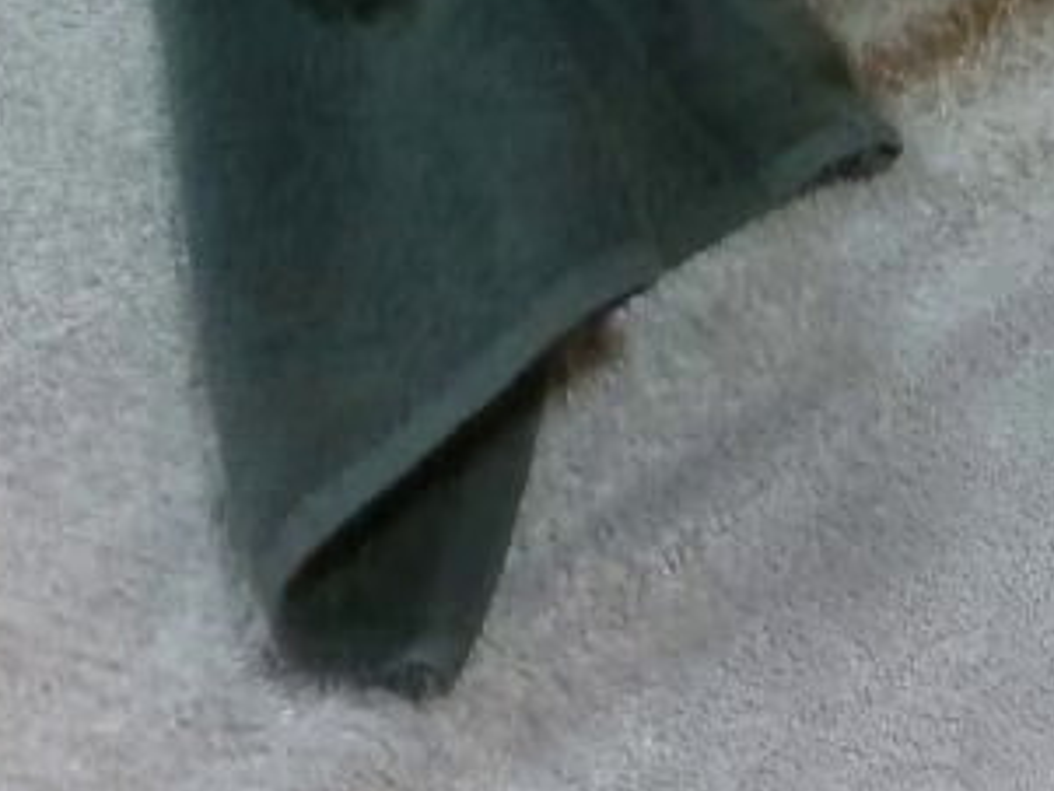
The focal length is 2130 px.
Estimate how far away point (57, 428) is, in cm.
40.7
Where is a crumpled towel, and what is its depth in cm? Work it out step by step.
Position in the image: (446, 64)
Opposite edges: (177, 175), (820, 19)
Span in the image = sqrt((820 - 177)^2 + (175 - 19)^2) = 662 px
Physical span ≈ 14.7 cm
Depth = focal length * physical span / span in the image = 2130 * 14.7 / 662 = 47.3 cm
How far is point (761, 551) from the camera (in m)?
0.42
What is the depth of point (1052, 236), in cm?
47.5
